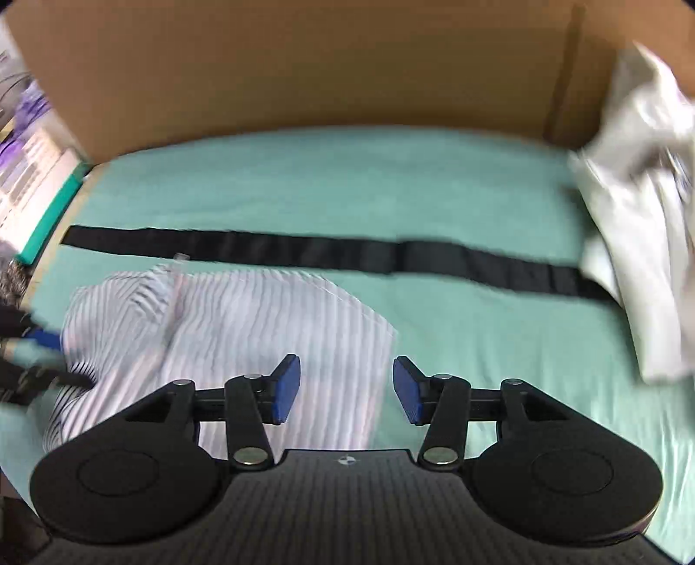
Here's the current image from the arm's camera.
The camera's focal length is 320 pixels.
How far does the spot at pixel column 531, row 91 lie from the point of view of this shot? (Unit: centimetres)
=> Roughly 25.4 cm from the viewpoint.
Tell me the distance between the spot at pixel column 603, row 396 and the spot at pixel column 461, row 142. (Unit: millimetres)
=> About 296 mm apart.
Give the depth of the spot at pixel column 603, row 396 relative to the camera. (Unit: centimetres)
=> About 18.6 cm.
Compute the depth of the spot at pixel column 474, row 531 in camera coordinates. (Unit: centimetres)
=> Estimated at 3.5 cm.
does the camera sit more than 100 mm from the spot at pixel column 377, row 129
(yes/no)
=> Yes
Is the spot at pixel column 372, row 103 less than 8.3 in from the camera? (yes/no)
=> No
